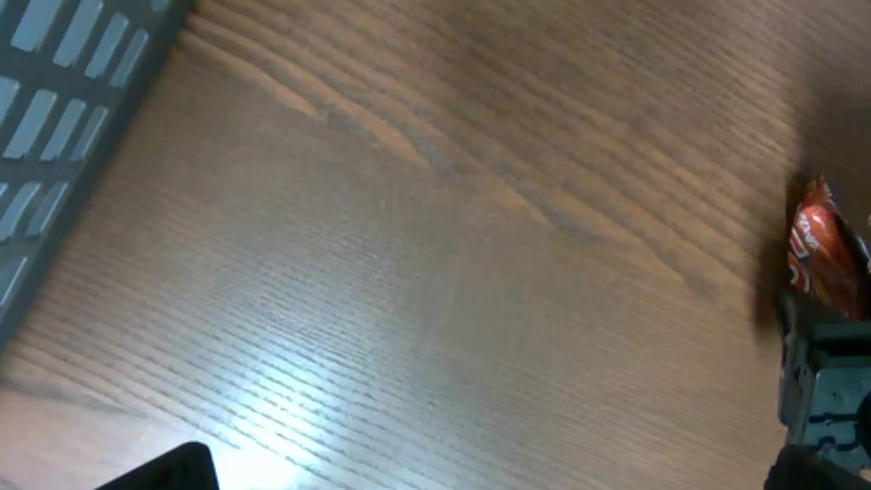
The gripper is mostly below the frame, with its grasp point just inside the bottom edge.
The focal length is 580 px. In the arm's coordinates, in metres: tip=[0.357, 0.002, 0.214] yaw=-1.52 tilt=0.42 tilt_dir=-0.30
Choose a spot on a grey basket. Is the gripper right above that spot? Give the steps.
Grey basket: at (48, 25)
Spot straight below the gripper: (426, 307)
Error right in the picture ≈ -0.126 m
Error up in the picture ≈ 0.106 m
Picture right, in the arm's axes = (cos(yaw), sin(yaw)) = (cos(-1.52), sin(-1.52)) = (0.051, -0.999)
Picture up, in the arm's axes = (-sin(yaw), cos(yaw)) = (0.999, 0.051)
Move = error right · picture right + error up · picture up = -0.126 · (0.051, -0.999) + 0.106 · (0.999, 0.051) = (0.099, 0.131) m
Goal = tip + move = (0.357, 0.002) + (0.099, 0.131) = (0.456, 0.133) m
Distance to move = √(0.099² + 0.131²) = 0.164 m
Lined up (within 0.02 m)? 0.164 ≥ 0.02, so no
